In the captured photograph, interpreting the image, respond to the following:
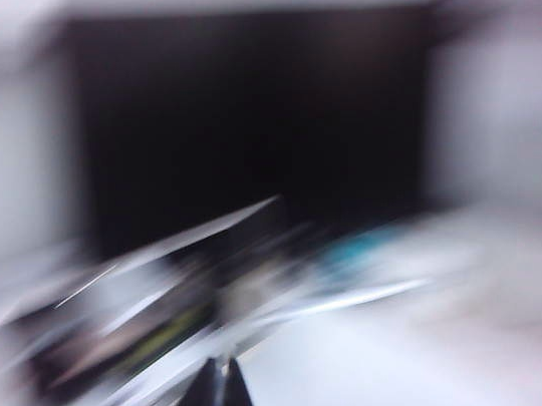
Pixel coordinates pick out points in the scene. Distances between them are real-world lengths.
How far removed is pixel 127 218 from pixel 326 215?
29.2cm

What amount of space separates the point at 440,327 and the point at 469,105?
1.296ft

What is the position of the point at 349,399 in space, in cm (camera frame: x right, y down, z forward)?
(8.6, 21.6, 50.8)

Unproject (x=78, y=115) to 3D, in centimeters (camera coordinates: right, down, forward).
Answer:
(-22.6, -10.3, 53.5)

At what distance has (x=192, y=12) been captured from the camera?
0.540m

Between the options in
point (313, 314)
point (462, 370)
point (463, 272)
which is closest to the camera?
point (462, 370)

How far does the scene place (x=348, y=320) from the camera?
63.4cm

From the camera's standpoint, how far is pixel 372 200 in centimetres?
72.2

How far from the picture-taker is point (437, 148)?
2.434ft

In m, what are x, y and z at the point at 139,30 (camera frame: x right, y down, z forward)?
(-0.154, -0.201, 0.527)

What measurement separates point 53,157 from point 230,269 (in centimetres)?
27.9

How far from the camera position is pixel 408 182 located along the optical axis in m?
0.739

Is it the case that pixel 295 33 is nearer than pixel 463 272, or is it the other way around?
pixel 295 33

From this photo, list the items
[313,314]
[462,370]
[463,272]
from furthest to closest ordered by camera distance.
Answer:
[463,272]
[313,314]
[462,370]

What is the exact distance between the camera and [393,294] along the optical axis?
708 mm

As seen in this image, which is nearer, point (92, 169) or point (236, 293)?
point (92, 169)

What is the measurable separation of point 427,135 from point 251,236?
323 millimetres

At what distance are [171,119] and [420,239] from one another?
48.2 centimetres

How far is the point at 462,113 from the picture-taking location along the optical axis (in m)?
0.790

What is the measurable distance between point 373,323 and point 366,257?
0.130m

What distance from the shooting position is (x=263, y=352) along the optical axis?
0.585m

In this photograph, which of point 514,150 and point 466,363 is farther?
point 514,150

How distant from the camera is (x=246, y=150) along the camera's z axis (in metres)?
0.620
